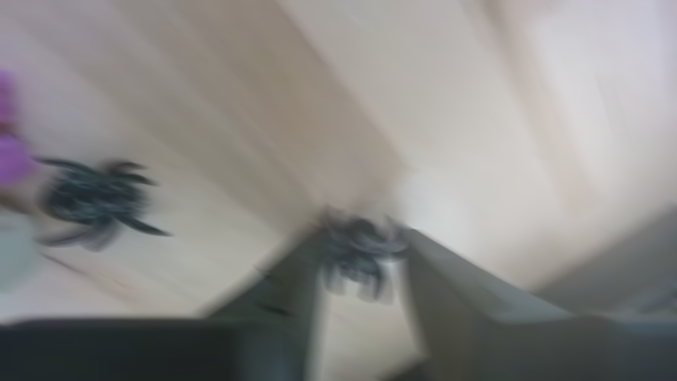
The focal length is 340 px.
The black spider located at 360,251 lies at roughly 107 mm from the camera.
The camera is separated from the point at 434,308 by 80 mm.
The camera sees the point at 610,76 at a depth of 93 mm.
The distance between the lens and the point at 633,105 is 98 mm.
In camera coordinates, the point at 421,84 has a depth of 87 mm.
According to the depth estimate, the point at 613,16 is 85 mm from the camera.
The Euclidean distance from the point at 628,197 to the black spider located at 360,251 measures 95 mm.
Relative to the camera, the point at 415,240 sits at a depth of 94 mm.
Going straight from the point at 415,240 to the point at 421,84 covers 41 mm.
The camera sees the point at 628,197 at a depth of 116 mm.
